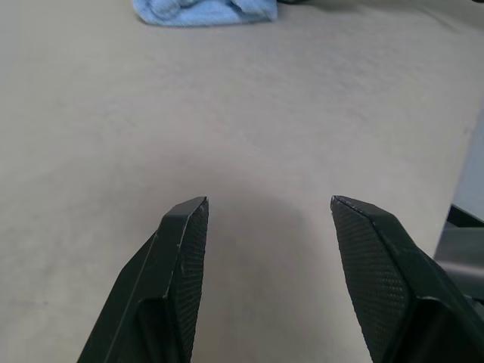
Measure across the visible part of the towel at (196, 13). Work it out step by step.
Physical size: about 12.0 cm
Edge pixels: (137, 13), (277, 13)
Size in pixels = 277 - 137 = 140 px
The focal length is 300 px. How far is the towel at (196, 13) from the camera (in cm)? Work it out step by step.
Distance = focal length * physical size / size in pixels = 300 * 12.0 / 140 = 25.7 cm
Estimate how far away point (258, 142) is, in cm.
18.1
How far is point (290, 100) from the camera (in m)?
0.21
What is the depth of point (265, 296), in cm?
11.1
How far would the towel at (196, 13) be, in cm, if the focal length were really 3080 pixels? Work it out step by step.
Distance = focal length * physical size / size in pixels = 3080 * 12.0 / 140 = 264.0 cm
